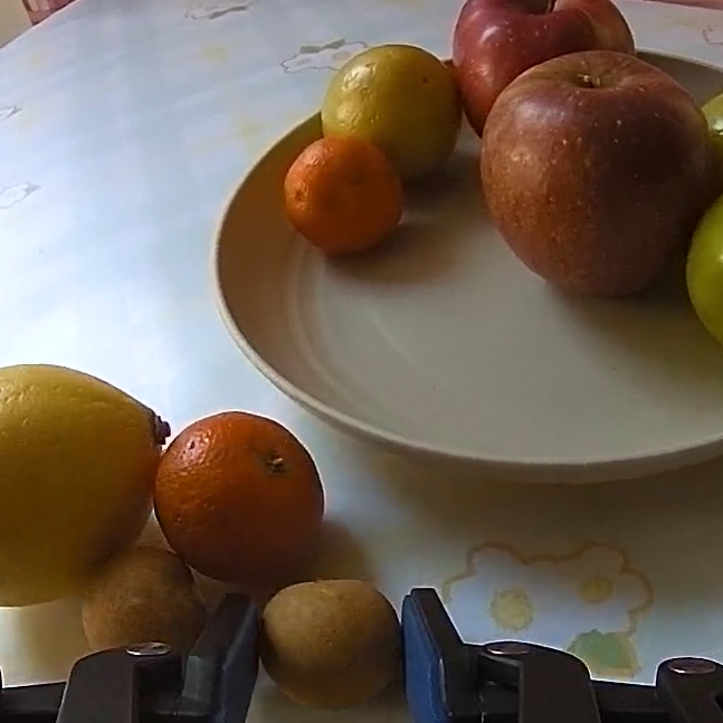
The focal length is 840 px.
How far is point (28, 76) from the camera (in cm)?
46.6
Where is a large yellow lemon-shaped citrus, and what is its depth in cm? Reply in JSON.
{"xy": [27, 484], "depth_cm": 16.8}
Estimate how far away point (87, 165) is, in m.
0.353
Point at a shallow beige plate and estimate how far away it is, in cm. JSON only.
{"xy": [479, 406], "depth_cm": 20.4}
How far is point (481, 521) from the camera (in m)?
0.187
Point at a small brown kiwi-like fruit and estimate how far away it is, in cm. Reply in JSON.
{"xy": [329, 640], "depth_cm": 13.4}
